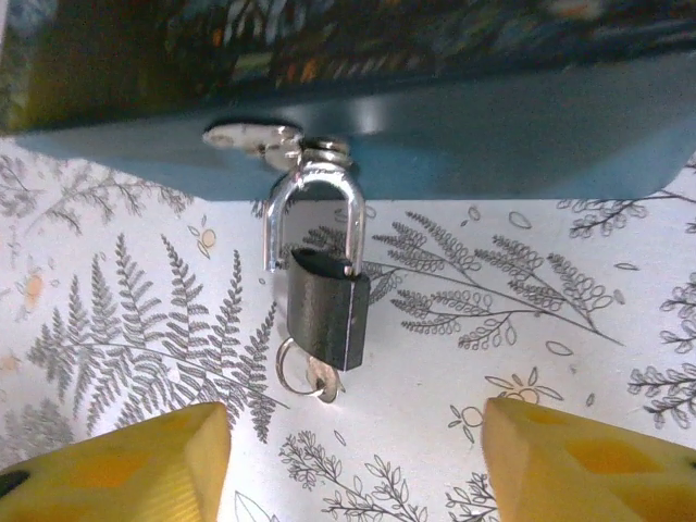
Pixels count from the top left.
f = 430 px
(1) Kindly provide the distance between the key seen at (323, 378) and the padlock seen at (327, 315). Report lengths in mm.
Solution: Looks like 42mm.
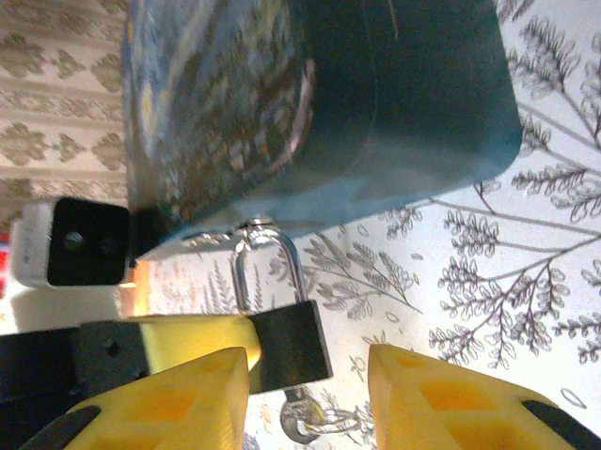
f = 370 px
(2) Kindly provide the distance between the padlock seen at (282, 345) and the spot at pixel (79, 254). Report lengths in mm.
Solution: Looks like 111mm.
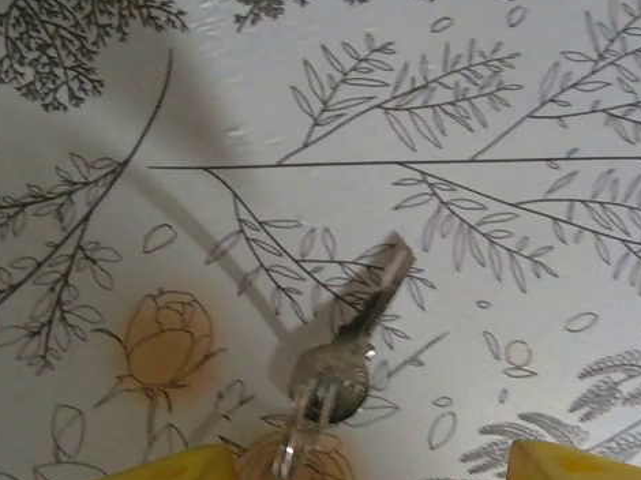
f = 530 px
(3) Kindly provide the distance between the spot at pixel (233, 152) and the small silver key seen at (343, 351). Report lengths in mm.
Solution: Looks like 45mm.
